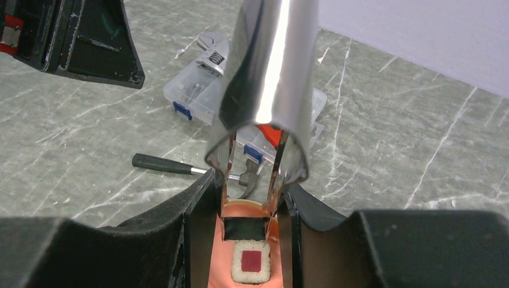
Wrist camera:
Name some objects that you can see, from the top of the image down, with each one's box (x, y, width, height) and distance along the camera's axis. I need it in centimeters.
clear plastic box: [163, 61, 164, 102], 36.4 cm
red plastic object: [257, 124, 25, 24], 32.1 cm

